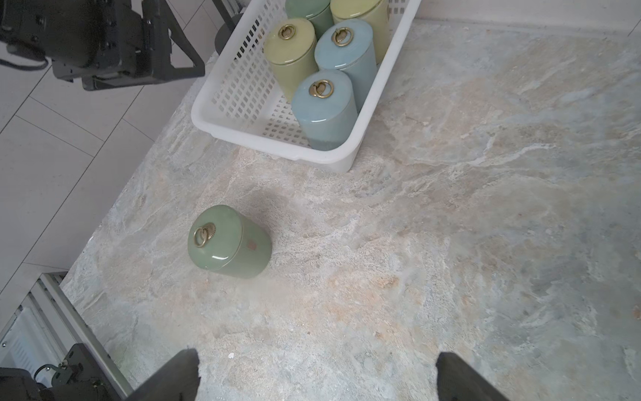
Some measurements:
Between the spot at (231, 341) and the spot at (30, 119), the one more in the foreground is the spot at (231, 341).
Between the spot at (482, 126) and the spot at (109, 152), the one more in the foreground is the spot at (482, 126).
Between the spot at (366, 192) and the spot at (163, 222), the one more in the foreground is the spot at (366, 192).
Along the camera's viewing axis, the spot at (508, 60) is 375 millimetres out.
